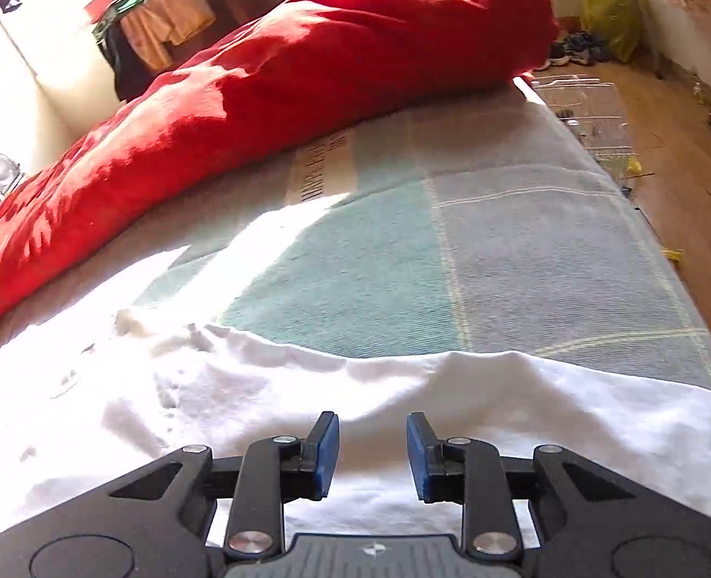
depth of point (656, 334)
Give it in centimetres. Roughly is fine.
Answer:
Around 20 centimetres.
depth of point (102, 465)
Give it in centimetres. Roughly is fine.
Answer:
Around 27 centimetres.
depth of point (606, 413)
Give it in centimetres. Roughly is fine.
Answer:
Around 18 centimetres.
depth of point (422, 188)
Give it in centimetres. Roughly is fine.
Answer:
Around 34 centimetres.
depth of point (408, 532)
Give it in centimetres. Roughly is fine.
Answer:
Around 17 centimetres.
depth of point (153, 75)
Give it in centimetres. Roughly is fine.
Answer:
Around 137 centimetres.
